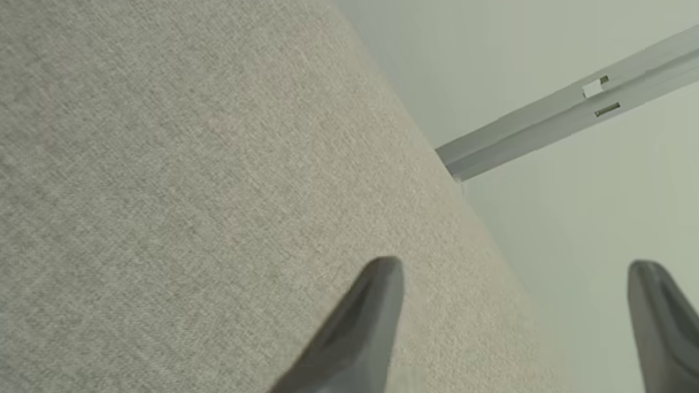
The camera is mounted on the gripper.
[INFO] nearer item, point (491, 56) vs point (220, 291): point (220, 291)
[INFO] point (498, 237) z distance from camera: 88.1 cm
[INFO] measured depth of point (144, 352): 19.6 cm
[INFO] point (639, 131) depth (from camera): 72.7 cm
